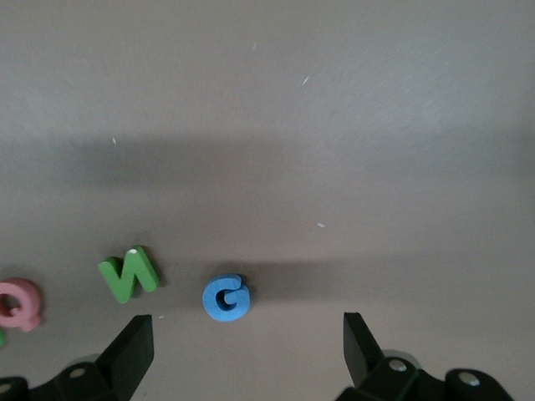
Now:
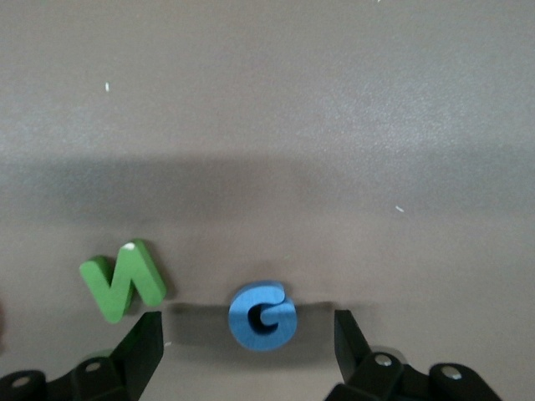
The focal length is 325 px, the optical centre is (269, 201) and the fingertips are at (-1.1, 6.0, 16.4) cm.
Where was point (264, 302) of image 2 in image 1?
[226, 288]
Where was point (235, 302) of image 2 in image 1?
[207, 289]
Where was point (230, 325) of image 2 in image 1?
[203, 304]
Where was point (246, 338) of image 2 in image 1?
[214, 313]
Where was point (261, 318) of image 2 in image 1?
[224, 299]
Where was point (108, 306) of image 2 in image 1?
[118, 291]
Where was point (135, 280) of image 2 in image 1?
[137, 274]
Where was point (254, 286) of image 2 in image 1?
[220, 278]
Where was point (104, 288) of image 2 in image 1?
[116, 279]
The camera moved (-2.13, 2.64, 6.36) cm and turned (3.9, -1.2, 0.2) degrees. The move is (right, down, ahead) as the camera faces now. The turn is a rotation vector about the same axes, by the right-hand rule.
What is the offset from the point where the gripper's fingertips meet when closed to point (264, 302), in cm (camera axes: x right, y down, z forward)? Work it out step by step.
In image 1: (226, 288)
Lens distortion: small
With the camera's turn undone = (226, 288) rotated by (-3.9, 1.2, -0.2) degrees = (232, 312)
Shift in x = 232 − 264 = -32 px
Pixels from centre = 232 − 269 = -37 px
Depth = (focal length × move right − pixels from centre × move ahead) / shift = (325 × (-2.13) − (-37) × 6.36) / (-32) = (-692.25 − (-235.32)) / (-32) = -456.93 / (-32) = 14.3 cm
Right of the camera = (x − centre x) × depth / focal length = (264 − 269) × 14.3 / 325 = -0.2 cm
Down from the camera = (y − centre y) × depth / focal length = (302 − 201) × 14.3 / 325 = 4.4 cm
From the fingertips = (right, down, depth) − fingertips = (-0.2, 4.4, 14.3) − (-1.1, 6.0, 16.4) = (0.9, -1.6, -2.1) cm
Would the fingertips close on that exact spot? maybe
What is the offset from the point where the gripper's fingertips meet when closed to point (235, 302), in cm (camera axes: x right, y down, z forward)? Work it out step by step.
In image 1: (207, 289)
Lens distortion: small
With the camera's turn undone = (207, 289) rotated by (-3.9, 1.2, -0.2) degrees = (213, 313)
Shift in x = 213 − 235 = -22 px
Pixels from centre = 213 − 269 = -56 px
Depth = (focal length × move right − pixels from centre × move ahead) / shift = (325 × (-2.13) − (-56) × 6.36) / (-22) = (-692.25 − (-356.16)) / (-22) = -336.09 / (-22) = 15.3 cm
Right of the camera = (x − centre x) × depth / focal length = (235 − 269) × 15.3 / 325 = -1.6 cm
Down from the camera = (y − centre y) × depth / focal length = (302 − 201) × 15.3 / 325 = 4.8 cm
From the fingertips = (right, down, depth) − fingertips = (-1.6, 4.8, 15.3) − (-1.1, 6.0, 16.4) = (-0.5, -1.2, -1.1) cm
Would the fingertips close on that exact spot? maybe
